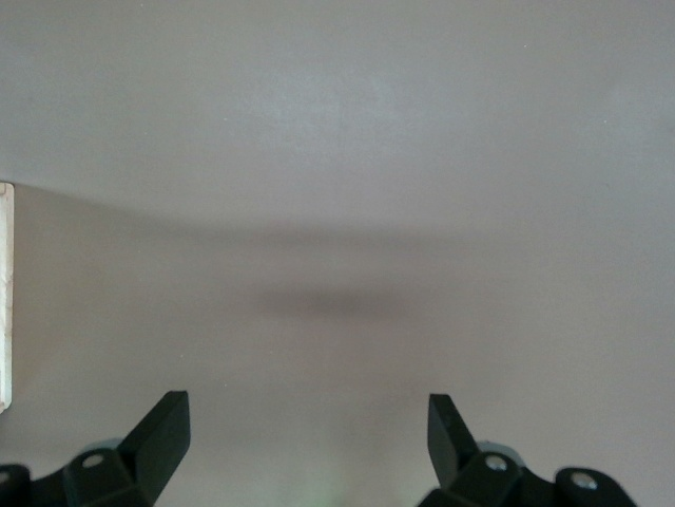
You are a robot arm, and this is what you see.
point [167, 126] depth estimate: 52 cm
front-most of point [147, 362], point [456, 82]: point [456, 82]
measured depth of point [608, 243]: 57 cm
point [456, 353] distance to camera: 60 cm
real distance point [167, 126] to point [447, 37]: 36 cm
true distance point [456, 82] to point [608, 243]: 30 cm
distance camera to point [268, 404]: 61 cm
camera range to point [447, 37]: 51 cm
